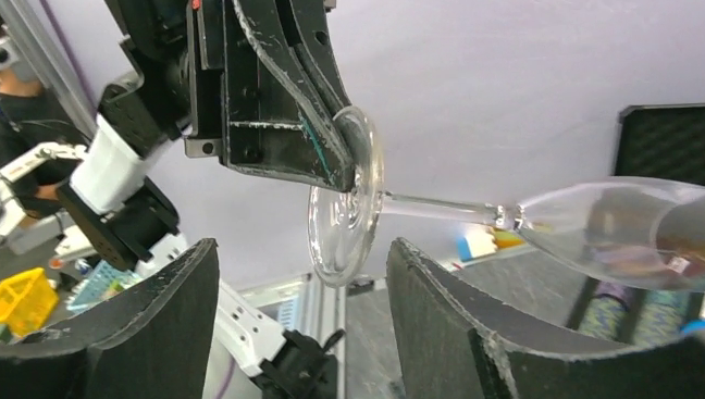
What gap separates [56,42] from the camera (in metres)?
0.667

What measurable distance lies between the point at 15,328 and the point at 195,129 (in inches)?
122.01

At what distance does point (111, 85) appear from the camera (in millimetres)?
335

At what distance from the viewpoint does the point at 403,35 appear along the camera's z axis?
0.682m

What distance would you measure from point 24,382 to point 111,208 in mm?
481

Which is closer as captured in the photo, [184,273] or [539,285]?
[184,273]

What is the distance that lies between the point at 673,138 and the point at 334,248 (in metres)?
0.645

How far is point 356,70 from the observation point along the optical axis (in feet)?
2.324

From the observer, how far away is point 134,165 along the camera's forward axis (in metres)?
0.406

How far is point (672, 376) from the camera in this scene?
0.133 ft

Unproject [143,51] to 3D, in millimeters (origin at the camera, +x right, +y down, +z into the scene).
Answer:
(-140, -99, 301)

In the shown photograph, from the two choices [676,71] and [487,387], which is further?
[676,71]

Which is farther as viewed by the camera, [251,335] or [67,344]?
[251,335]

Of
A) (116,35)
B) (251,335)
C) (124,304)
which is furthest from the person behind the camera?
(116,35)

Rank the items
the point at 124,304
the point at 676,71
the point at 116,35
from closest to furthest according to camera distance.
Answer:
the point at 124,304, the point at 116,35, the point at 676,71

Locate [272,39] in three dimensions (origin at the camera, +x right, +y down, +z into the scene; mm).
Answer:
(-37, -73, 209)

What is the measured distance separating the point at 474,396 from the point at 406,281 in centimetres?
4.8

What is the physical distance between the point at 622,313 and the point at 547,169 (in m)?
0.296

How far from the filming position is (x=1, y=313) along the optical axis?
8.528 ft

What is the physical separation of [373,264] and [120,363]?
33.25 inches

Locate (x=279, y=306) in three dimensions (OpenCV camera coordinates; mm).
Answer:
(-139, 199, 874)

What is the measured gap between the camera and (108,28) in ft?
2.162

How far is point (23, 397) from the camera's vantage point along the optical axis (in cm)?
4.7
